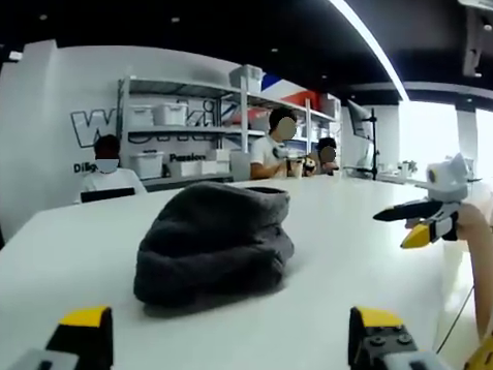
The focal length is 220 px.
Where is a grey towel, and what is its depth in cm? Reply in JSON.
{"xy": [217, 239], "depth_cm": 28.0}
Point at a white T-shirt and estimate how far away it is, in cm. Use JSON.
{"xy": [123, 179], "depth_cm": 166.9}
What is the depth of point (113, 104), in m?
2.58
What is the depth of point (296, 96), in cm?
489.4
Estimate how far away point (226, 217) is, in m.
0.28
